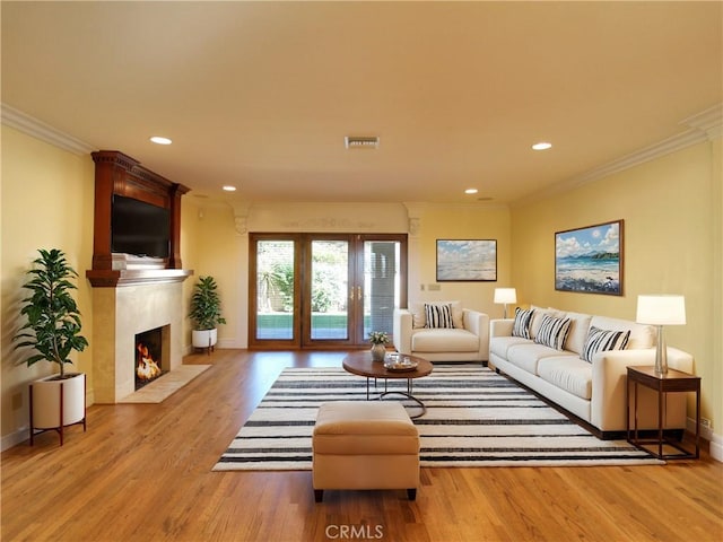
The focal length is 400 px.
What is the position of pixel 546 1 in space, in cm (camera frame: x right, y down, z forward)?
(80, -116, 175)

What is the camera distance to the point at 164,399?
4.34m

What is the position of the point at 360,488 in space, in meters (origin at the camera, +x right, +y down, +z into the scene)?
(0.00, 1.29, 2.41)

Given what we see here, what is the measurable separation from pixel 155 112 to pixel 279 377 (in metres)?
3.37

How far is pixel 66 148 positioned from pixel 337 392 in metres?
3.60

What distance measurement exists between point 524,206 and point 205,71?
5.71 metres

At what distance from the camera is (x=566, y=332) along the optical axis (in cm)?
456

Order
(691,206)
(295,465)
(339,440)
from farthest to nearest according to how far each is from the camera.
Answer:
(691,206) > (295,465) > (339,440)

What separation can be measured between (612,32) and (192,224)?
6.38m

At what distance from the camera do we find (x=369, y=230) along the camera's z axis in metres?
7.14

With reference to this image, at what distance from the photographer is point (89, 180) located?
4137 mm

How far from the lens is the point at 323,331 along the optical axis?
7160 mm

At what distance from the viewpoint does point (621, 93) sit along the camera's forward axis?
2.65 metres

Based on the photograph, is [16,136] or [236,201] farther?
[236,201]

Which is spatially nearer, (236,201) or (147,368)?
(147,368)

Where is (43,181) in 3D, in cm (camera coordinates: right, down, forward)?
(-275, -78, 350)

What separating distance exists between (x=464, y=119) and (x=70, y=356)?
165 inches

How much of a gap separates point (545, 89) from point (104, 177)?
13.7ft

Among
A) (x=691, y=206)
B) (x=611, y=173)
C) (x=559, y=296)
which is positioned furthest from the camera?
(x=559, y=296)

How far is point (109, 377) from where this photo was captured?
4219mm

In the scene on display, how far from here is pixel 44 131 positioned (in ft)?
11.2

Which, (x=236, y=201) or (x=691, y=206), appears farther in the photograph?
(x=236, y=201)

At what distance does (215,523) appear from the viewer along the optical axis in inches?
87.2
